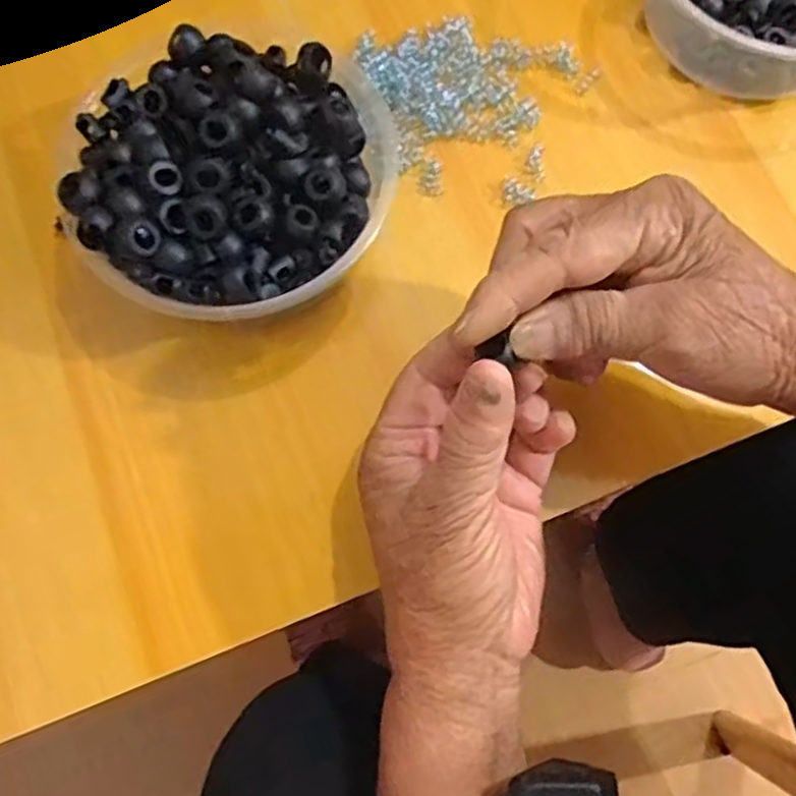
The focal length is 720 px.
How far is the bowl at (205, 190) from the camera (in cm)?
32.8
